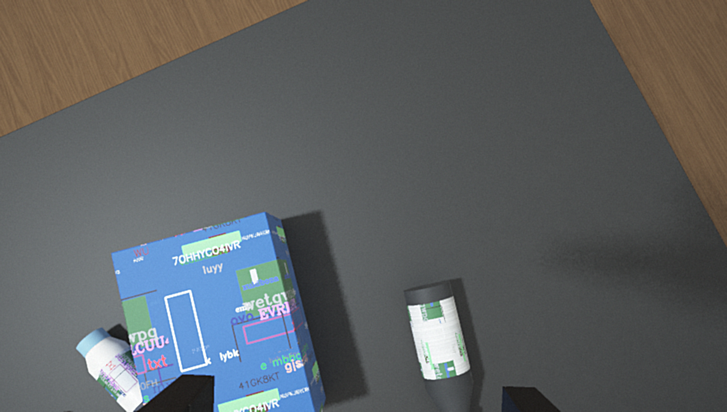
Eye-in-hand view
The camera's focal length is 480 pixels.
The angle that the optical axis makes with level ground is 84 deg.
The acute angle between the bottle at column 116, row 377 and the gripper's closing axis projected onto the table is 41 deg.
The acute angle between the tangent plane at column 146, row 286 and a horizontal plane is 0 deg.
